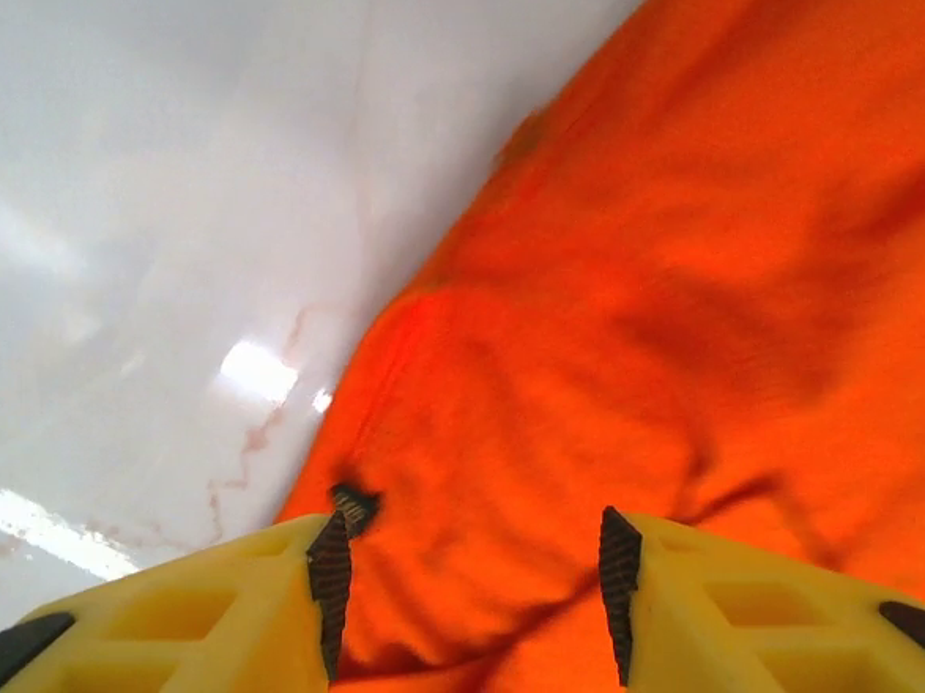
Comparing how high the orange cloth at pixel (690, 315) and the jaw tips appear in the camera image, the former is higher.
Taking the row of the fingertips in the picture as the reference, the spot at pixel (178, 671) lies below it.
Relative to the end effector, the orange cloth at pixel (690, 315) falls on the right.
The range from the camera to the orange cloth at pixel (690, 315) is 0.16 m.
